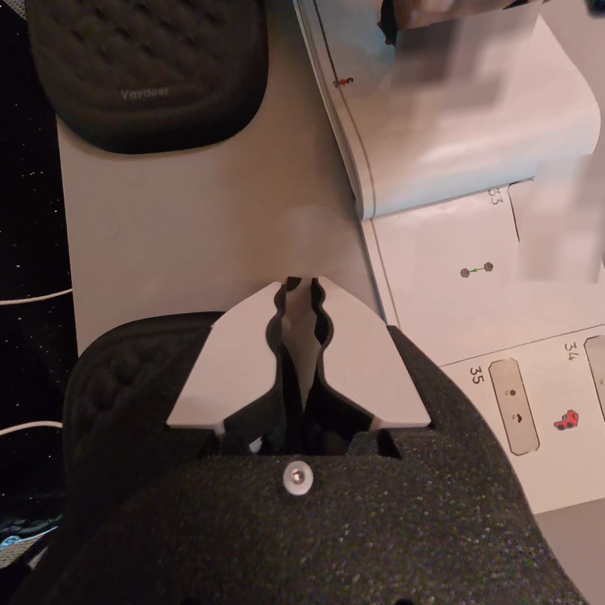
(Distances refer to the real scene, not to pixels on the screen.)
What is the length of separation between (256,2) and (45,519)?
312 mm

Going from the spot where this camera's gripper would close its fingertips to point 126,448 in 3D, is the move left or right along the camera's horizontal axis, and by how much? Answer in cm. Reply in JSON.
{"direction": "left", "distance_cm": 3.9}

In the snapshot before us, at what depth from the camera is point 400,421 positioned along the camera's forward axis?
2.50 inches

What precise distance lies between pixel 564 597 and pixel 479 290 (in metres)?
0.135

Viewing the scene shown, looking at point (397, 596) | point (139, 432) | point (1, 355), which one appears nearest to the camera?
point (397, 596)

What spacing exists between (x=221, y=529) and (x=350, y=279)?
12.5 centimetres

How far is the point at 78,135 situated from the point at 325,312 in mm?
181

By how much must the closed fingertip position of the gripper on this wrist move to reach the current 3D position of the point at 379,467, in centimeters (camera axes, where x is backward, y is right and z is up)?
(9.3, 1.7, -4.3)

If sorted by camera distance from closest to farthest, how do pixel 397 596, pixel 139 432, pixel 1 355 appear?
pixel 397 596, pixel 139 432, pixel 1 355

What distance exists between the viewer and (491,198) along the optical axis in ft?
0.480

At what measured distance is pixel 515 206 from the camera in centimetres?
14.6

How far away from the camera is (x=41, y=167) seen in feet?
0.489

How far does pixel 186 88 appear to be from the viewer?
0.435 ft

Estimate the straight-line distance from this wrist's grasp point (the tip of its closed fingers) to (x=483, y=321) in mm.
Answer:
108

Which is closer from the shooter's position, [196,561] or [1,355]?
[196,561]

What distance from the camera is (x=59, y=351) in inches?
5.88

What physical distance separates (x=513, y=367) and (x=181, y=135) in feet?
0.754

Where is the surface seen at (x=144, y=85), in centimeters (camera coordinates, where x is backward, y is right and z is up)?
(-13.2, -8.2, 11.2)

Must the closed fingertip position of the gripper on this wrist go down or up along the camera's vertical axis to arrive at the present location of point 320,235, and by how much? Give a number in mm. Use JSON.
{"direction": "up", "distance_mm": 30}

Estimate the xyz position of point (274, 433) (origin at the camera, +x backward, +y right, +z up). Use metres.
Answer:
(-0.130, -0.014, -0.067)

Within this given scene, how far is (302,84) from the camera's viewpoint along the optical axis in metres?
0.149

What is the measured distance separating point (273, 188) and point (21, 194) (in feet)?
0.460

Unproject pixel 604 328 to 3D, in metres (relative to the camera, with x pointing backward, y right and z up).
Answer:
(-0.146, 0.173, -0.015)

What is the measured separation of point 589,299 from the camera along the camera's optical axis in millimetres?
146

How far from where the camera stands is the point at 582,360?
5.73 inches

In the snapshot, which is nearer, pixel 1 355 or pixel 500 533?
pixel 500 533
